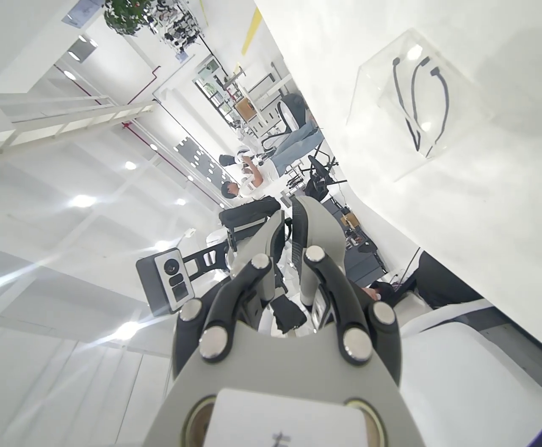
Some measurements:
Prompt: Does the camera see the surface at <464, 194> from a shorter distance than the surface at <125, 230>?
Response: Yes.

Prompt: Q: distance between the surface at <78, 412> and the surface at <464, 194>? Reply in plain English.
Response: approx 5.07 meters

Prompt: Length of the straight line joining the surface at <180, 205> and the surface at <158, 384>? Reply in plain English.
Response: The distance is about 3.75 meters.

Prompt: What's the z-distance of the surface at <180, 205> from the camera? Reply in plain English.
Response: 5.16 meters, roughly.

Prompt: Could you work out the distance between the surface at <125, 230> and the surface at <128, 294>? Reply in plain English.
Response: Roughly 1.28 meters.

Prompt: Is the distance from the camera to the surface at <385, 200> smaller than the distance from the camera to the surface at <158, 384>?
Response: Yes.

